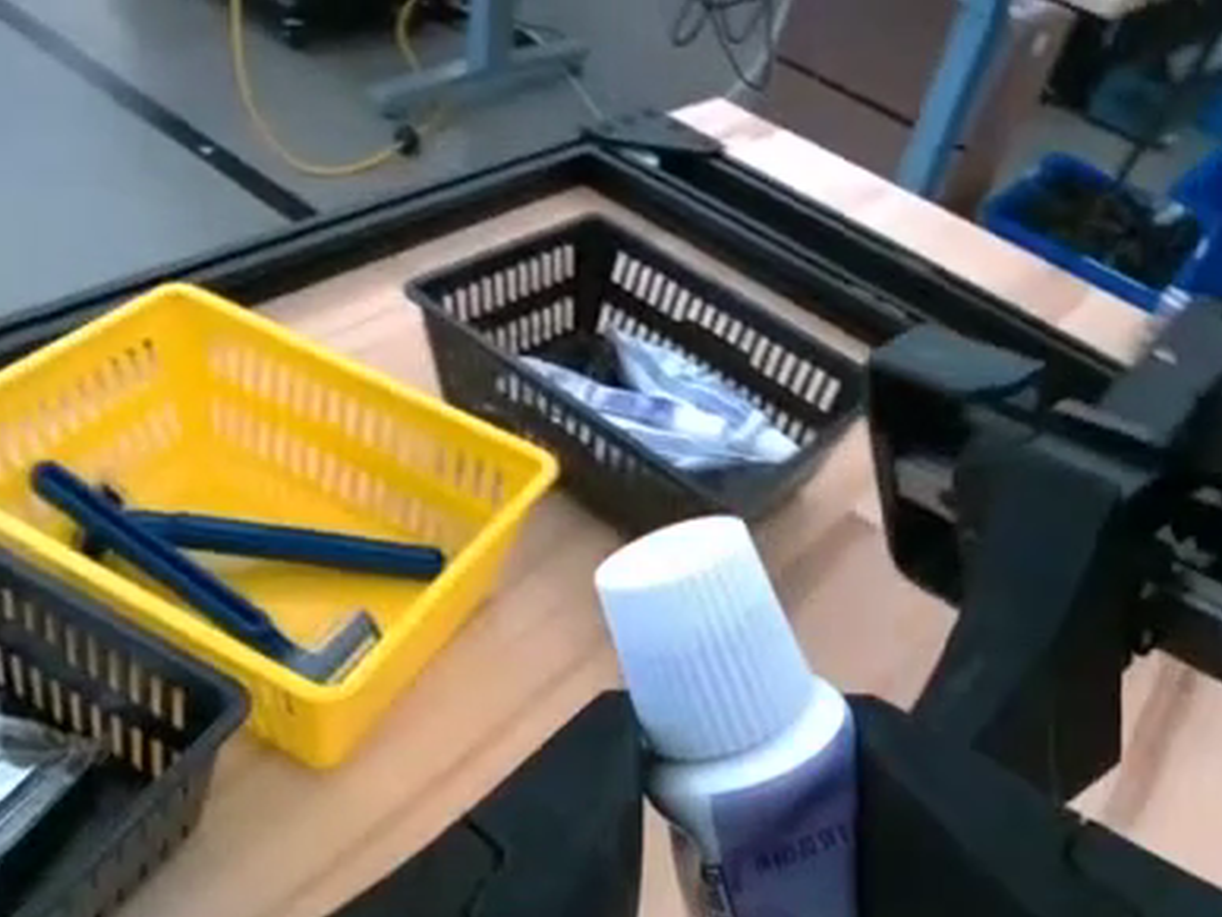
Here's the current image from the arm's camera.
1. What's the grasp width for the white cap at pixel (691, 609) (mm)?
16 millimeters
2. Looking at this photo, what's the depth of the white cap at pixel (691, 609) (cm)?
9.0 centimeters
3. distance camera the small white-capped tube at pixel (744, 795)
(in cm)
9.0 centimeters
